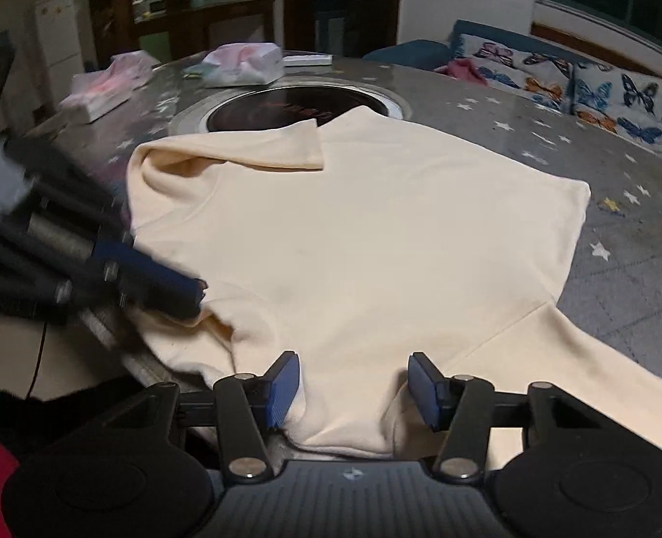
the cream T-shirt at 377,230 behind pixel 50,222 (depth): 4.4 in.
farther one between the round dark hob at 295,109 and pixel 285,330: The round dark hob at 295,109.
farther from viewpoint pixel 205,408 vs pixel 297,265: Pixel 297,265.
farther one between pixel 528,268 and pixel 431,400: Pixel 528,268.
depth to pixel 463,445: 2.4 in.
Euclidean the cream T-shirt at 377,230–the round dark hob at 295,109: 11.3 in.
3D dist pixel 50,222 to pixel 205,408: 4.8 in.
